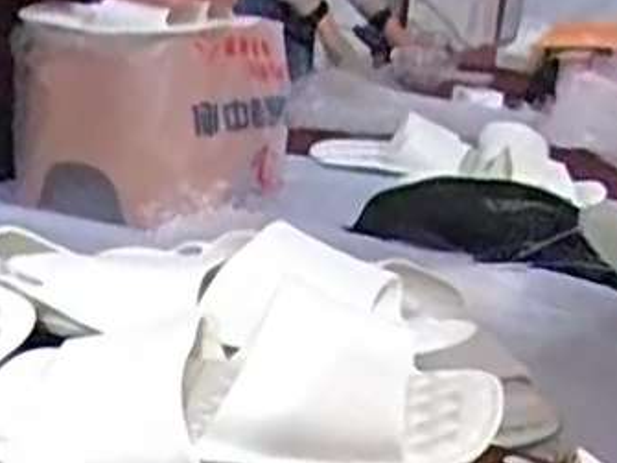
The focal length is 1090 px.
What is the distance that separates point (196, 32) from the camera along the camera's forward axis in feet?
4.415

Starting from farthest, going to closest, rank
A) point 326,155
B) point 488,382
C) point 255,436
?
1. point 326,155
2. point 488,382
3. point 255,436

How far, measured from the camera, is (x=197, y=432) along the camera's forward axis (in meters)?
0.522

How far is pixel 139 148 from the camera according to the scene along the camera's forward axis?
1.324 m

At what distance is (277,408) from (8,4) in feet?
3.246

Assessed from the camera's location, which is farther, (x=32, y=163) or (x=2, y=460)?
(x=32, y=163)

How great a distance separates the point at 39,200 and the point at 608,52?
71.76 inches

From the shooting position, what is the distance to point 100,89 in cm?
132.0

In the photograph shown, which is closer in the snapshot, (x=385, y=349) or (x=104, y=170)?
(x=385, y=349)

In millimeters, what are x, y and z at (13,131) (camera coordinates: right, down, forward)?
(-387, -130, 1433)

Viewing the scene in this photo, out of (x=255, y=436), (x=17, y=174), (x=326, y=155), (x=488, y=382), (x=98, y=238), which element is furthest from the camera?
(x=326, y=155)

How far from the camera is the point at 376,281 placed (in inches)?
25.29

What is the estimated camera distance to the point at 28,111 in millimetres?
1402

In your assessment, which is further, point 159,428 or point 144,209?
point 144,209

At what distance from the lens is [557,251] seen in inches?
44.71

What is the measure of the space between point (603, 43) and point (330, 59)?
707 millimetres

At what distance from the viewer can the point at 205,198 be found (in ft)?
4.512

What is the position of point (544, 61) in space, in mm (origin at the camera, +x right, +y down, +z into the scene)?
(615, -441, 2867)

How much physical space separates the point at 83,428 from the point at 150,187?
85.3 centimetres

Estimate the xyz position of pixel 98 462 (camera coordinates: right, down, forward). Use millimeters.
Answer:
(-96, 105, 494)

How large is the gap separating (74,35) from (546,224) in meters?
0.617

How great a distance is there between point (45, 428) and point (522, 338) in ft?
1.997

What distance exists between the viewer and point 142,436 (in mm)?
505
